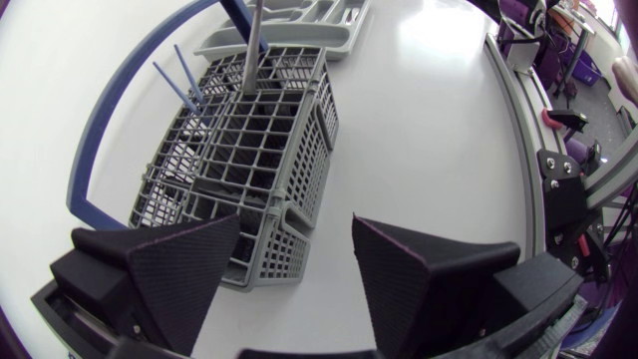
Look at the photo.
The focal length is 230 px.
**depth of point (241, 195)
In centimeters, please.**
14.9

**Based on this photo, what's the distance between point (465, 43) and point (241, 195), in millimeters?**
481

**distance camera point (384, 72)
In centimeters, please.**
33.0

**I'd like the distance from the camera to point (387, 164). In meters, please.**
0.257

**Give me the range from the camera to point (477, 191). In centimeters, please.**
21.0

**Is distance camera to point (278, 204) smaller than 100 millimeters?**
no

